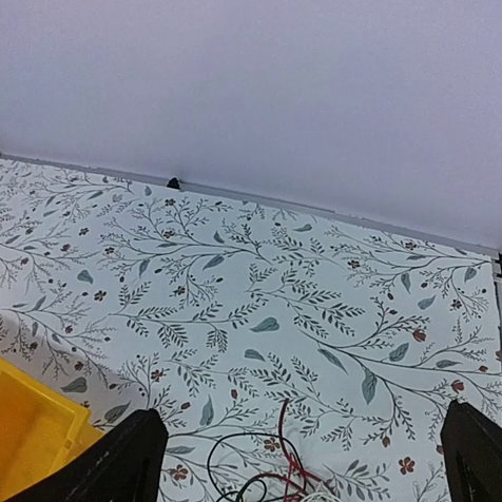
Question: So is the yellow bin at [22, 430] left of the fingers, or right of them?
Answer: left

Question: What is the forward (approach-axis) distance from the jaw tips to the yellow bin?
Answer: ~9.4 cm

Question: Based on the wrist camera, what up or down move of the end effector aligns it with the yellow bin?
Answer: down: 19.5 cm

